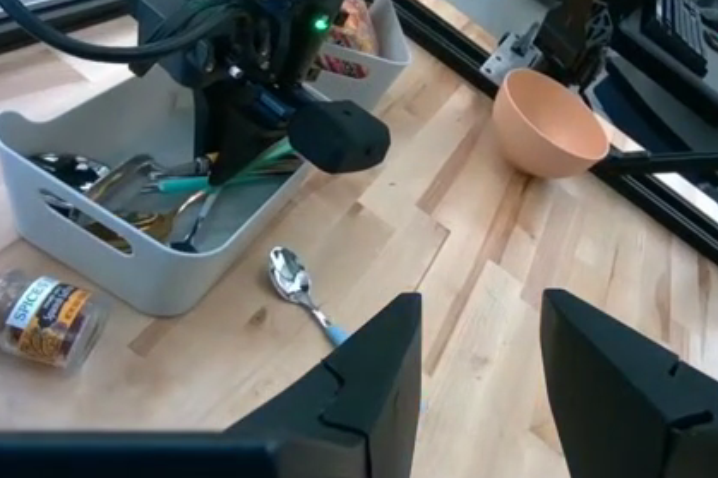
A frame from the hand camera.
From the gripper, is the white cutlery bin at (139, 252) toward the right or left edge of the image?
left
Which way — left or right — should the gripper slide to line up with the small jar at (40, 314)?
left
